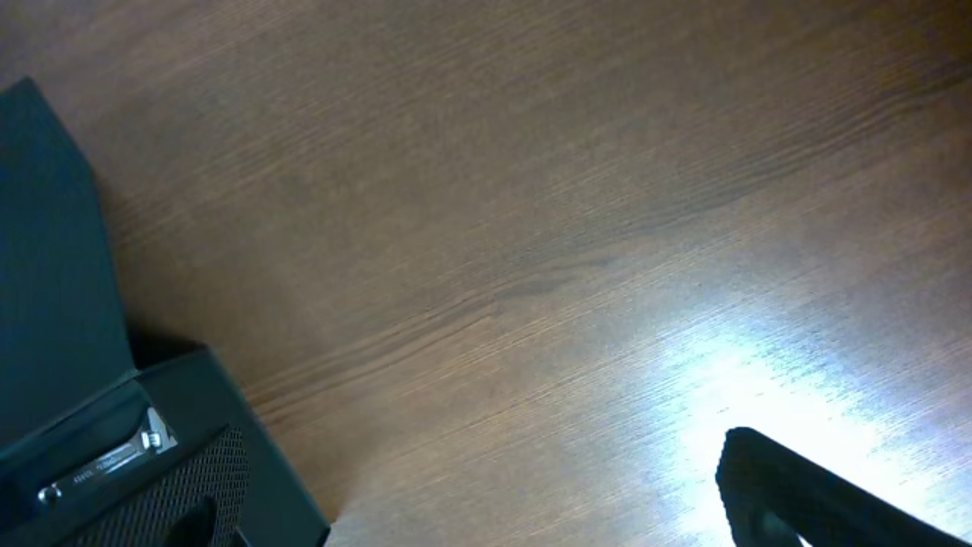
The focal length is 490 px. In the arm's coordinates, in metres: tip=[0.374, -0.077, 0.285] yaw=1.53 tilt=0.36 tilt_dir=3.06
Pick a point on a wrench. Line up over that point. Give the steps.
Wrench: pixel (114, 461)
Spot straight below the gripper: (477, 292)
Offset right in the picture ≈ -0.294 m
Offset up in the picture ≈ -0.139 m
Picture right, in the arm's axes = (cos(yaw), sin(yaw)) = (cos(1.53), sin(1.53)) = (0.041, 0.999)
Picture up, in the arm's axes = (-sin(yaw), cos(yaw)) = (-0.999, 0.041)
Move = offset right · picture right + offset up · picture up = -0.294 · (0.041, 0.999) + (-0.139) · (-0.999, 0.041) = (0.127, -0.299) m
Goal = tip + move = (0.374, -0.077) + (0.127, -0.299) = (0.501, -0.376) m
Distance to move = √(0.127² + (-0.299)²) = 0.325 m
Lined up to begin with (within 0.02 m)? 0.325 ≥ 0.02, so no
